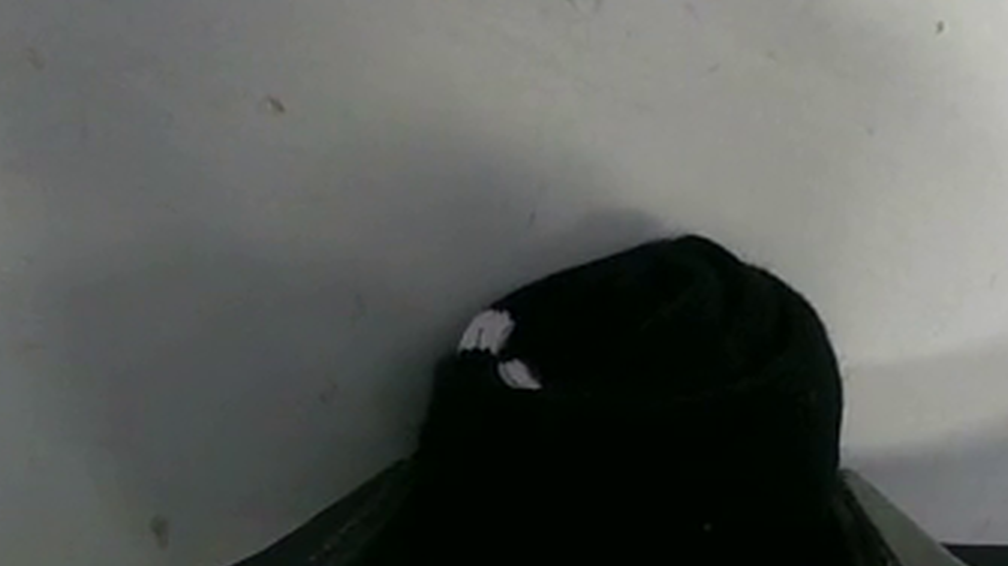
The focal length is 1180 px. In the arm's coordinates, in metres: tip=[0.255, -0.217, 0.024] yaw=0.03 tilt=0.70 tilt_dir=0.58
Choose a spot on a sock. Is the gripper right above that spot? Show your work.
Sock: pixel (630, 438)
Where the gripper would land: (622, 487)
Error right in the picture: about -0.004 m
Error up in the picture: about 0.014 m
Picture right, in the arm's axes = (cos(yaw), sin(yaw)) = (cos(0.03), sin(0.03)) = (1.000, 0.030)
Picture up, in the arm's axes = (-sin(yaw), cos(yaw)) = (-0.030, 1.000)
Move = error right * picture right + error up * picture up = -0.004 * (1.000, 0.030) + 0.014 * (-0.030, 1.000) = (-0.004, 0.014) m
Target = tip + move = (0.255, -0.217) + (-0.004, 0.014) = (0.251, -0.203) m
Length of the move = sqrt((-0.004)^2 + 0.014^2) = 0.015 m
Lined up (within 0.02 m)? 0.015 < 0.02, so yes
